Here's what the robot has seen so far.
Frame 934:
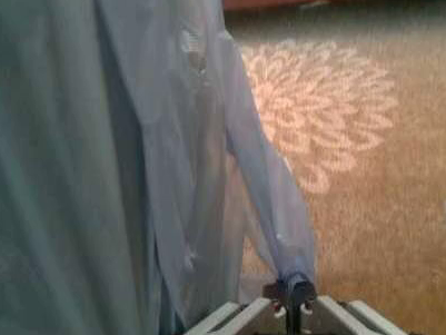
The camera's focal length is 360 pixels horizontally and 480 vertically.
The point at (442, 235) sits 32.1 centimetres from the camera.
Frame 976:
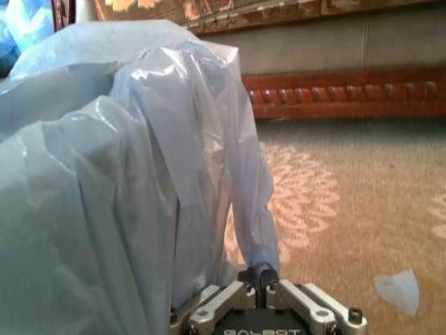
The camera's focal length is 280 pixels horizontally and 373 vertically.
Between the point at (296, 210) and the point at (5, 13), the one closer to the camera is the point at (296, 210).
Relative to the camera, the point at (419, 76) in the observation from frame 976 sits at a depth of 56.2 centimetres.
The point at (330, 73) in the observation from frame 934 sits 60.1 centimetres from the camera.
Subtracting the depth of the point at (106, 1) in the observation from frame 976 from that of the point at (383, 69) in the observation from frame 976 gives -10.8 centimetres.
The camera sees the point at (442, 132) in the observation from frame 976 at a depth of 66.7 centimetres.
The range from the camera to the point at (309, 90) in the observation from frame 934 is 57.8 centimetres.
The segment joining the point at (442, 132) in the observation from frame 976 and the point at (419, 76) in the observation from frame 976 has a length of 19.2 centimetres.
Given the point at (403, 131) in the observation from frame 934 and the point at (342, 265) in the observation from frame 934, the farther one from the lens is the point at (403, 131) in the observation from frame 934.
